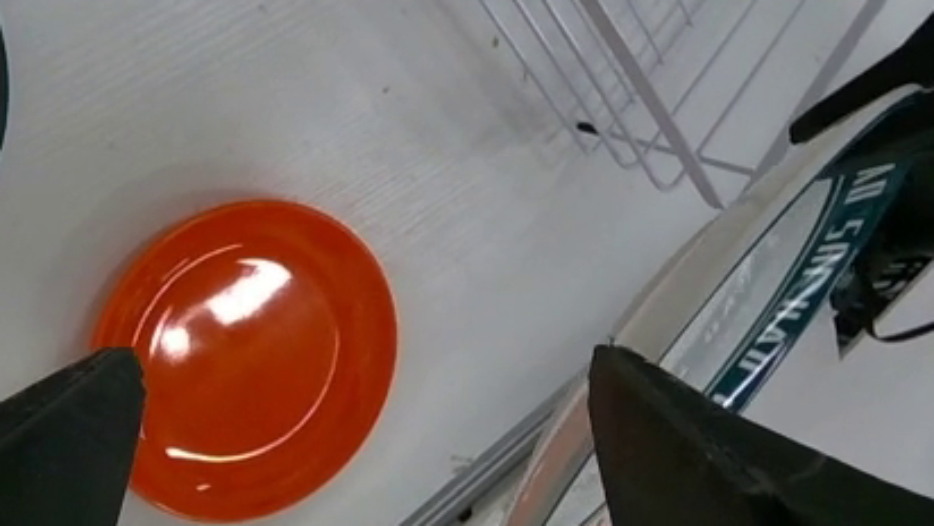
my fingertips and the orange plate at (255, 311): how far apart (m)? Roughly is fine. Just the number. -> 0.26
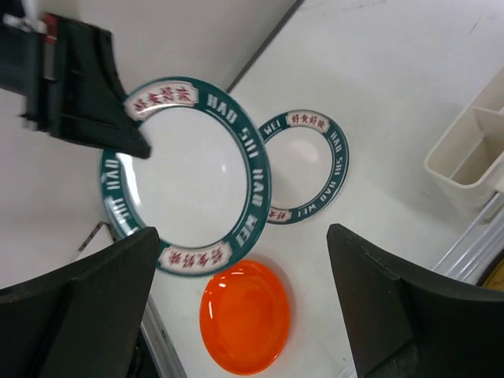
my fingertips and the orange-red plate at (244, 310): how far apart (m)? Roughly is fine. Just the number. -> 0.33
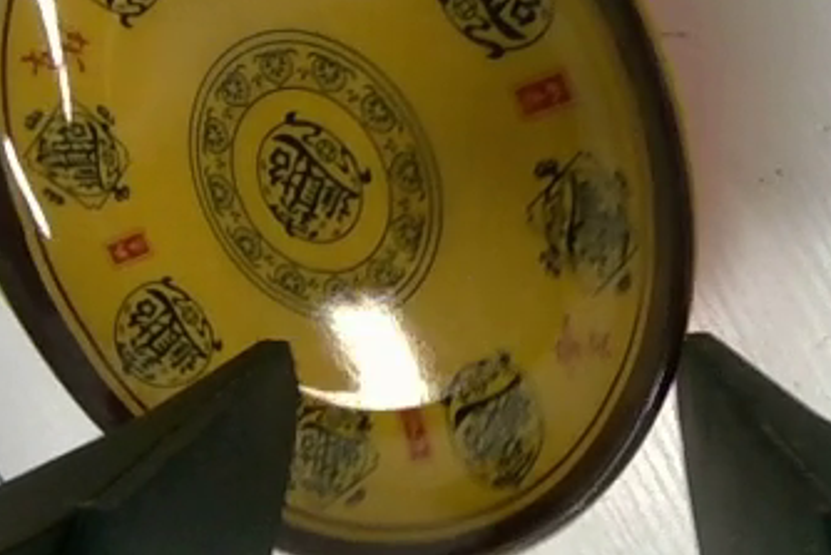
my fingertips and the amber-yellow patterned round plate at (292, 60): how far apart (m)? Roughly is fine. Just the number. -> 0.06
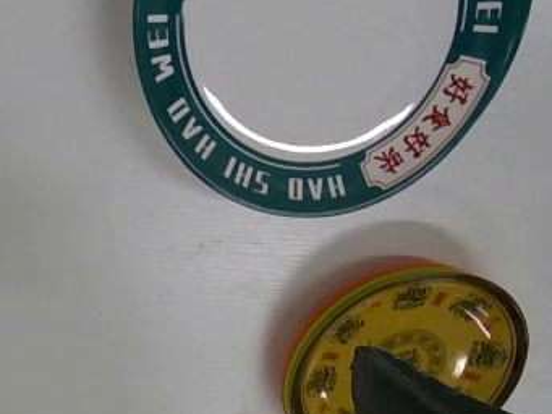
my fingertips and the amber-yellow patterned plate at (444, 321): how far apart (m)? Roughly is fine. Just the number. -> 0.29
